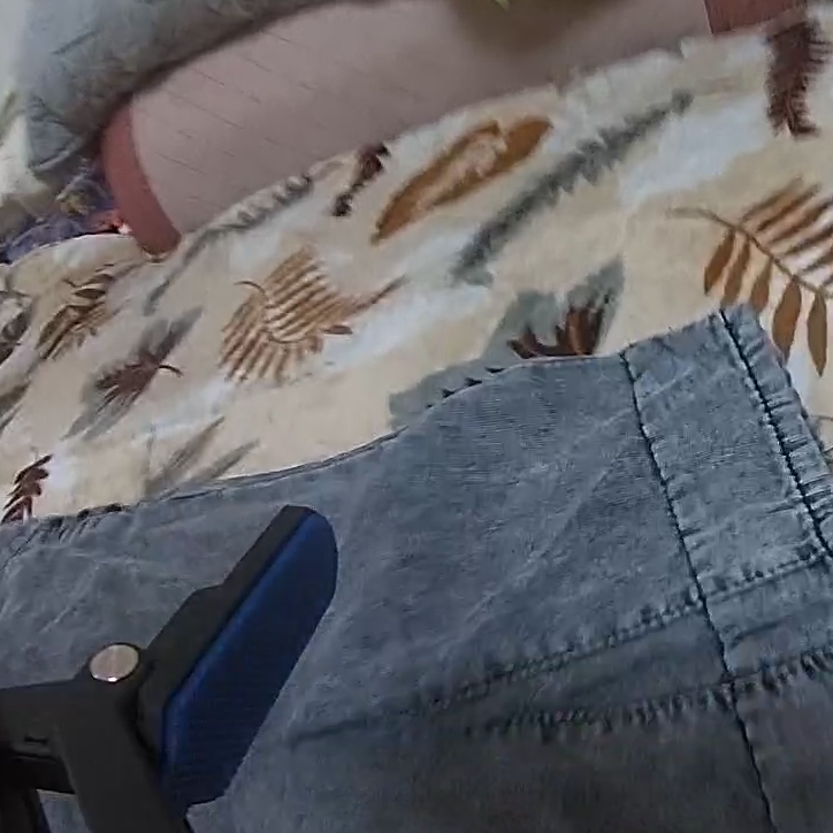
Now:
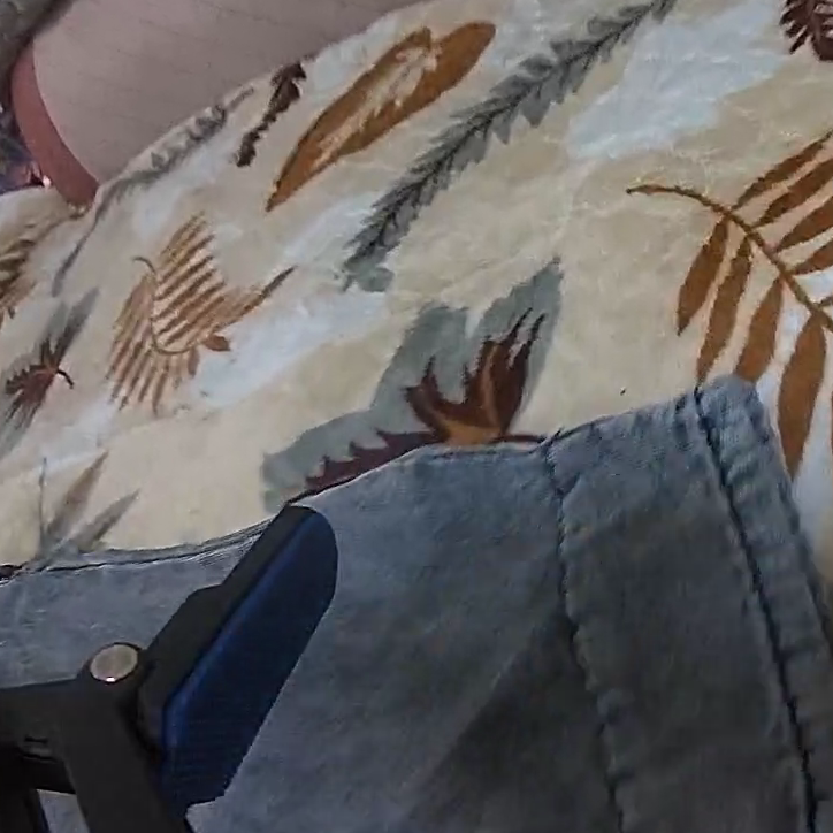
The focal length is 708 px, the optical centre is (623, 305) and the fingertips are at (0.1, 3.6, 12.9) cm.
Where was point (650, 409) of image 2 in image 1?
[692, 323]
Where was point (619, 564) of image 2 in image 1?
[677, 404]
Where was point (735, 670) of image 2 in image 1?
[758, 456]
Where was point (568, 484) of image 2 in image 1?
[638, 374]
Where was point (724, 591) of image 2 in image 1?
[745, 415]
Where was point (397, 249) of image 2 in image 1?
[494, 260]
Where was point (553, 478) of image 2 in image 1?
[628, 371]
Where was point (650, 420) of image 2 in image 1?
[693, 328]
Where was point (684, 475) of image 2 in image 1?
[716, 355]
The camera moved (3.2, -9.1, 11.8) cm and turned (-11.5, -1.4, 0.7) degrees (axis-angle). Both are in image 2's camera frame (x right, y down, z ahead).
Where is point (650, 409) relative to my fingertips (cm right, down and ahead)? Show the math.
Match in image 1: (692, 323)
Lens distortion: small
Corrected for the turn = (692, 323) rotated by (11.5, 1.4, -0.7) degrees = (710, 178)
Disparity in y = 178 − 409 = -231 px
Pixels from centre = 178 − 305 = -127 px
Depth = (focal length × move down − pixels from centre × move ahead) / disparity = (708 × (-9.1) − (-127) × 11.8) / (-231) = (-6442.8 − (-1498.6)) / (-231) = -4944.2 / (-231) = 21.4 cm
Right of the camera = (x − centre x) × depth / focal length = (650 − 623) × 21.4 / 708 = 0.8 cm
Down from the camera = (y − centre y) × depth / focal length = (409 − 305) × 21.4 / 708 = 3.1 cm
Offset = (right, down, depth) − fingertips = (0.8, 3.1, 21.4) − (0.1, 3.6, 12.9) = (0.7, -0.5, 8.5) cm
Is that point where the fingertips would close? no
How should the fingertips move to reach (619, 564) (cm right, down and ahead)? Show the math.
Match in image 1: (677, 404)
Lens distortion: small
Corrected for the turn = (677, 404) rotated by (11.5, 1.4, -0.7) degrees = (694, 260)
Disparity in y = 260 − 564 = -304 px
Pixels from centre = 260 − 305 = -45 px
Depth = (focal length × move down − pixels from centre × move ahead) / disparity = (708 × (-9.1) − (-45) × 11.8) / (-304) = (-6442.8 − (-531)) / (-304) = -5911.8 / (-304) = 19.4 cm
Right of the camera ≈ -0.1 cm
Down from the camera ≈ 7.4 cm
Offset = (right, down, depth) − fingertips = (-0.1, 7.4, 19.4) − (0.1, 3.6, 12.9) = (-0.2, 3.8, 6.5) cm
Is that point where the fingertips would close? no
